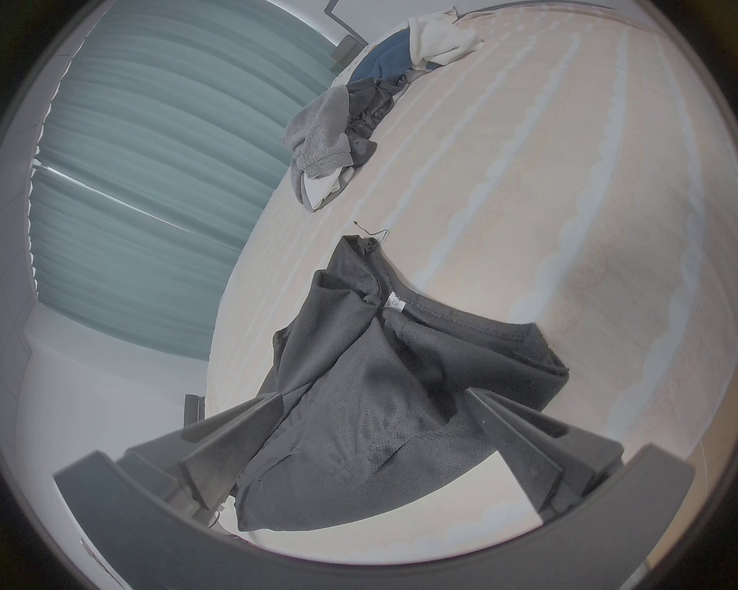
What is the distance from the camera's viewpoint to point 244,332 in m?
0.485

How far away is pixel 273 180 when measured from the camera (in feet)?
4.106

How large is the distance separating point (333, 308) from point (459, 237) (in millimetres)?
123

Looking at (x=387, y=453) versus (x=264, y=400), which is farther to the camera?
(x=387, y=453)

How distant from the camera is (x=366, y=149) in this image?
0.904 ft

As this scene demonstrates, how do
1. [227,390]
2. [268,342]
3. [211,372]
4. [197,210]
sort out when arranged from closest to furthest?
[268,342] → [227,390] → [211,372] → [197,210]

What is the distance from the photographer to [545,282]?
0.295 ft

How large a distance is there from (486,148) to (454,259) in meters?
0.117

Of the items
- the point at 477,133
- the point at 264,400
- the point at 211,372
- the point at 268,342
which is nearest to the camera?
the point at 264,400

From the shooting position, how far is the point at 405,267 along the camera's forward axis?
16.8 cm

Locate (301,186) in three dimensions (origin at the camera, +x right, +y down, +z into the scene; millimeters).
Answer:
(-138, -225, 370)

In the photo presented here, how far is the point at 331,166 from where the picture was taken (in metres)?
0.270

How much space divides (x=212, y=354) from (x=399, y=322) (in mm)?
1217

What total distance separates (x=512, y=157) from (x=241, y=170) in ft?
5.252

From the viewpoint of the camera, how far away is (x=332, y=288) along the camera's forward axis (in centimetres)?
20.3

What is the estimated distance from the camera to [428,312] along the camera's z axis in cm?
13.5

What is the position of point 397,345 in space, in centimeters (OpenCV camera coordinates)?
(2.0, 3.4, 13.3)

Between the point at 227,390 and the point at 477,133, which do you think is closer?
the point at 477,133

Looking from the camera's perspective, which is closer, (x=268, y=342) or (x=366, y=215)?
(x=366, y=215)

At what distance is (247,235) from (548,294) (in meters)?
1.779

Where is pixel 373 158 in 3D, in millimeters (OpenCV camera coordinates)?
(8, -216, 276)

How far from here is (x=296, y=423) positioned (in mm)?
174

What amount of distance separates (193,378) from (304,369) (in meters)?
2.678
